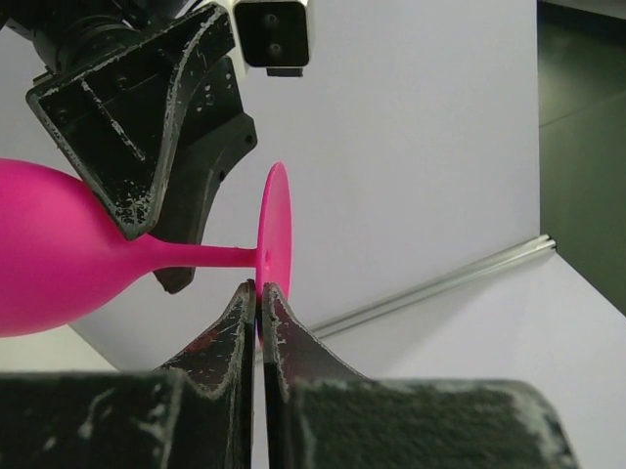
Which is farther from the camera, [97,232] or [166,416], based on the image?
[97,232]

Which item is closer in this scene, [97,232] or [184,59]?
[97,232]

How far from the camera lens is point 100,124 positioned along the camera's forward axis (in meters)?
0.176

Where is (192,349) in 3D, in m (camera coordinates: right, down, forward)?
(-0.026, 0.025, 0.089)

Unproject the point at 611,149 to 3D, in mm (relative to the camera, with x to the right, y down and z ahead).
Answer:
(1040, -299, 1576)

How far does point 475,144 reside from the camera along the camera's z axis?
780mm

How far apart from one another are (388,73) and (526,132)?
0.299 m

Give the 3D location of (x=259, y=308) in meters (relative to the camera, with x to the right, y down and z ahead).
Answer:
(-0.016, 0.022, 0.123)

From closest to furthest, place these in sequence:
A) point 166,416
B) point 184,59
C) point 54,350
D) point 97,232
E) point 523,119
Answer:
point 166,416 < point 97,232 < point 184,59 < point 54,350 < point 523,119

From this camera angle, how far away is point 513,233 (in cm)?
92.9

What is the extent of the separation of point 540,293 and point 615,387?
0.695 feet

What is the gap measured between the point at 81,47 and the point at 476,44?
624mm

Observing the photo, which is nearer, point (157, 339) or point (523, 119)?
point (523, 119)

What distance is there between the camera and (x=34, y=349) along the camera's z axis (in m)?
0.631

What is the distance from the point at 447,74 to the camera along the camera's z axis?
0.692 metres

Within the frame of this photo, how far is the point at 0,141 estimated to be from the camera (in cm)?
58.7

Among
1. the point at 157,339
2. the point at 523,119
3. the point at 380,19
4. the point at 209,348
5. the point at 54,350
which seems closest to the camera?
the point at 209,348

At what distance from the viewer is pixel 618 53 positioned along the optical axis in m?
1.651

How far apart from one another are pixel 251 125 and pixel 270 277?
126 millimetres

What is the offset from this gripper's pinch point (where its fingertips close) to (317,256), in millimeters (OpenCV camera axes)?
(25, 22, 696)

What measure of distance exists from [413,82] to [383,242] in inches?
12.28

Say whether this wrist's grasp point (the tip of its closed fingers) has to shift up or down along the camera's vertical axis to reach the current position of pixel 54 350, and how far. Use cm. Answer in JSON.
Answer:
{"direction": "down", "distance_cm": 17.5}

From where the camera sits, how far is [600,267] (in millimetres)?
1964

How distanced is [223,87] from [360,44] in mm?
462

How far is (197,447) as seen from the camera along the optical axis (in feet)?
0.125

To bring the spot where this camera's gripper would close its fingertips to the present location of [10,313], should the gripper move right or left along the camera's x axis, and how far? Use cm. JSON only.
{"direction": "left", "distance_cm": 9.5}

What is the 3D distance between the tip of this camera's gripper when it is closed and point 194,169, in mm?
105
